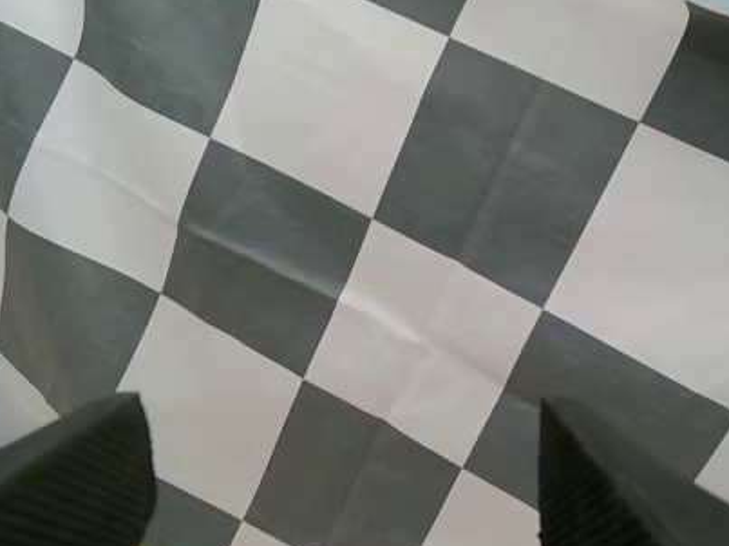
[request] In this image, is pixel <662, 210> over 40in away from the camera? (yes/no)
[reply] no
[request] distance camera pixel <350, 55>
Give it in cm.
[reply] Its depth is about 55cm.
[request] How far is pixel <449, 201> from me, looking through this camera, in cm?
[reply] The camera is 55cm from pixel <449, 201>.
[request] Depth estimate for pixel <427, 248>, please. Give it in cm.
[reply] 56cm.
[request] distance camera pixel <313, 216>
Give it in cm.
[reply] It's roughly 59cm from the lens.
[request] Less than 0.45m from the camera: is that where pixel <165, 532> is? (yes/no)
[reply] no
